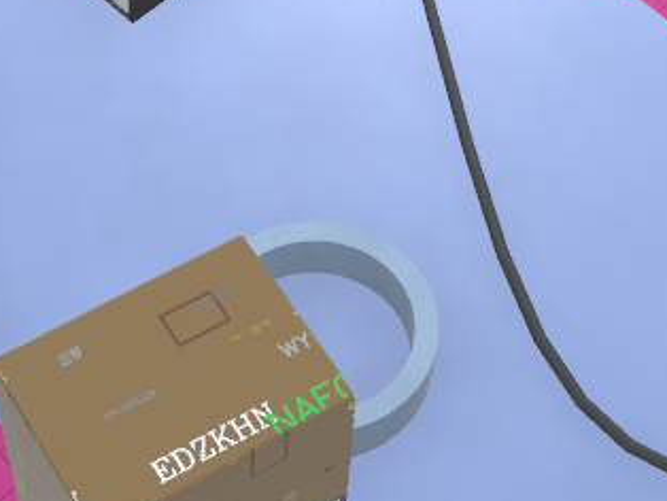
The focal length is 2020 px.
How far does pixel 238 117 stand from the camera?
860mm

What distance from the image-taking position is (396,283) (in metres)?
0.80

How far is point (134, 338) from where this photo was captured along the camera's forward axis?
2.050 feet

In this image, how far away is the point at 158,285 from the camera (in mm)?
635

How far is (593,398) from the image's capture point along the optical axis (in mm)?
794

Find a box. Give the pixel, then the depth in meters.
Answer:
(179, 465), 0.602 meters

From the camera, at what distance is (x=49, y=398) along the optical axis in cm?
61.3
